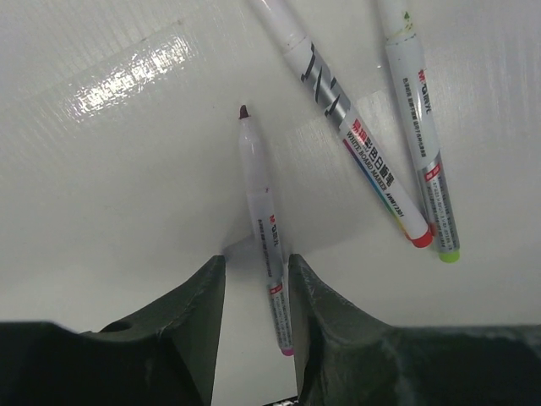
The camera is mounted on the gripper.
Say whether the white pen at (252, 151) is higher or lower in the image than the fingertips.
In the image, the white pen at (252, 151) appears higher than the fingertips.
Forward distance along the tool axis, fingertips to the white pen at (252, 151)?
Something like 18 millimetres.
